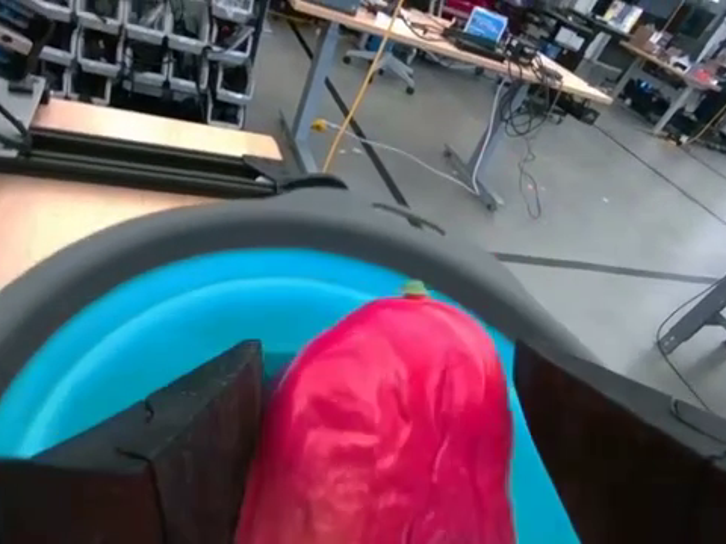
more remote of point (162,263) and point (41,103): Point (41,103)
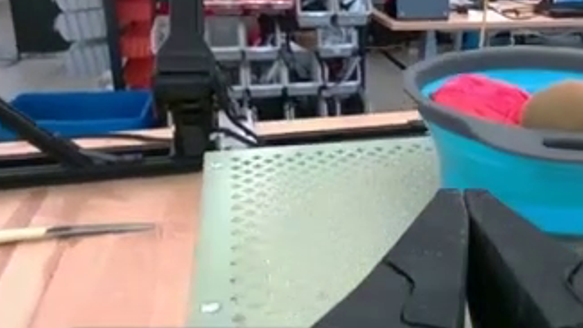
more remote of point (158,165) and point (219,25): Point (219,25)
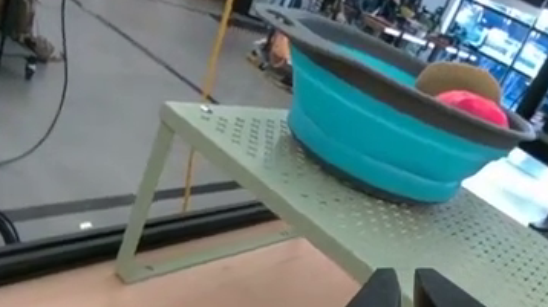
more remote of point (3,184) and point (262,101): Point (262,101)
